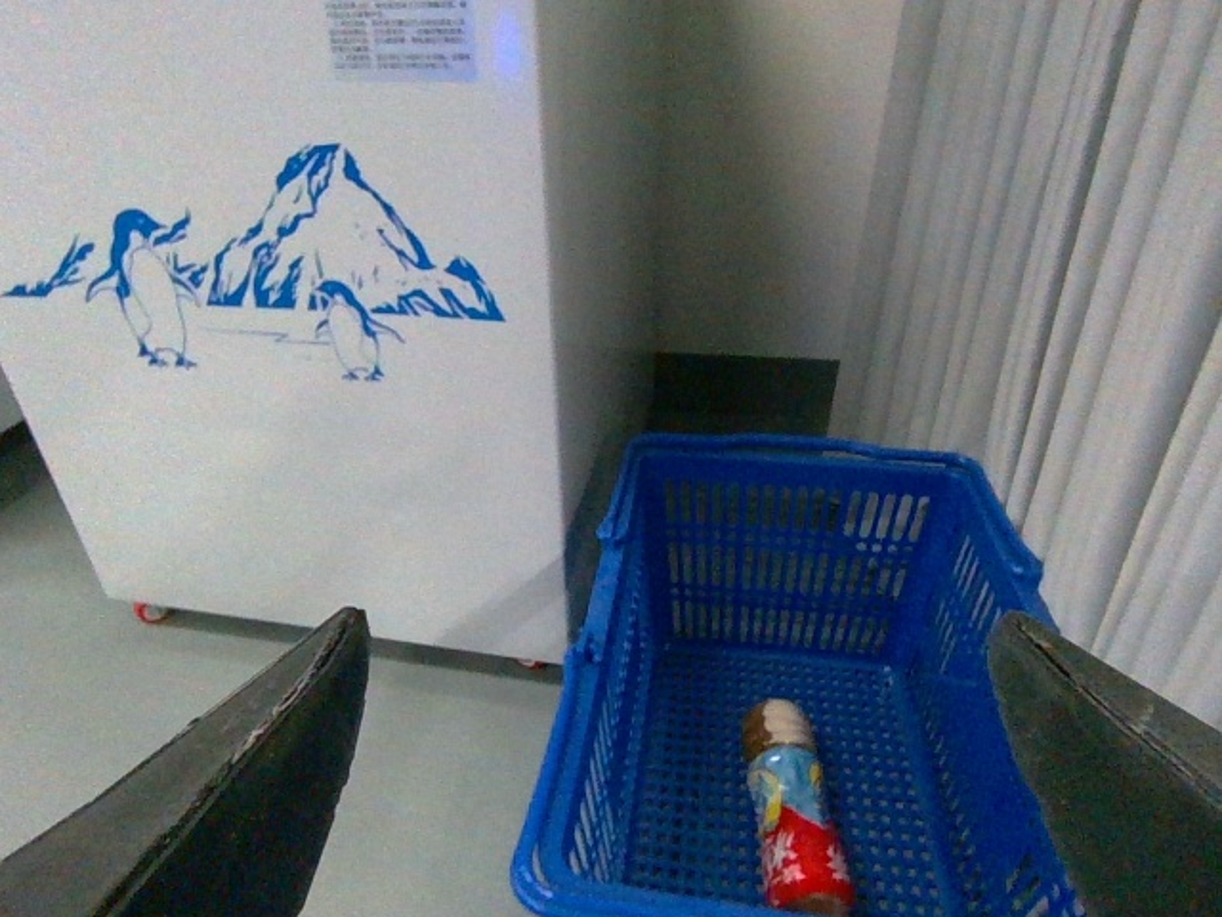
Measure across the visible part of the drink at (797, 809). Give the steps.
Actual size ≈ 5.5 cm
Opposite edges: (757, 821), (826, 802)
Size in pixels = √((826 - 757)² + (821 - 802)²) = 72 px
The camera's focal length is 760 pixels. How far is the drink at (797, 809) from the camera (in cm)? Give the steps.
Depth = focal length · actual size / size in pixels = 760 · 5.5 / 72 = 58.1 cm
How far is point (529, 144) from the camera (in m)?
0.478
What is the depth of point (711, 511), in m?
0.702
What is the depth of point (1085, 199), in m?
0.480
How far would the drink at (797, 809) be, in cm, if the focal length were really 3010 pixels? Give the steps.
Depth = focal length · actual size / size in pixels = 3010 · 5.5 / 72 = 229.9 cm
